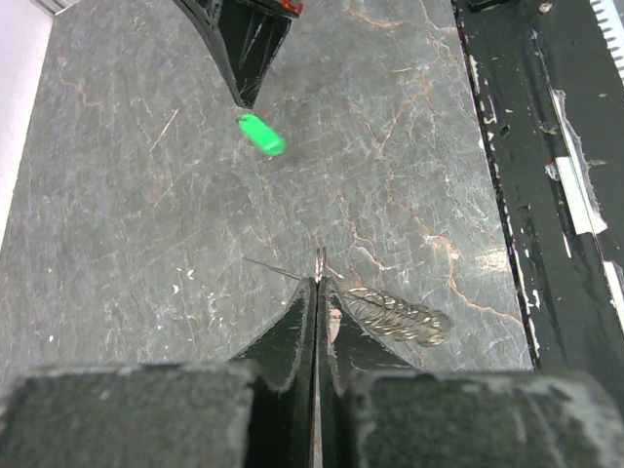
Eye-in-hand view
Checking: how far is the spot at x=301, y=22 from my camera right now?
A: 88 centimeters B: 53 centimeters
Answer: B
distance camera the spot at x=240, y=321
A: 25 centimeters B: 77 centimeters C: 136 centimeters D: 43 centimeters
Answer: D
Roughly how much farther back than the spot at x=522, y=122 is the spot at x=200, y=200?
A: 14 centimeters B: 6 centimeters
Answer: A
distance camera the spot at x=19, y=420
A: 3 centimeters B: 2 centimeters
Answer: A
If you stretched a string from the spot at x=301, y=22 straight to the spot at x=522, y=122, how long would it be?
A: 18 centimeters B: 31 centimeters C: 52 centimeters D: 11 centimeters
Answer: B
How far does the spot at x=215, y=133 lie from the point of view of this shot?
A: 33 centimeters B: 53 centimeters
Answer: B
How far is the spot at x=53, y=354 from where the picture was taken?
A: 28 centimeters B: 53 centimeters
Answer: B
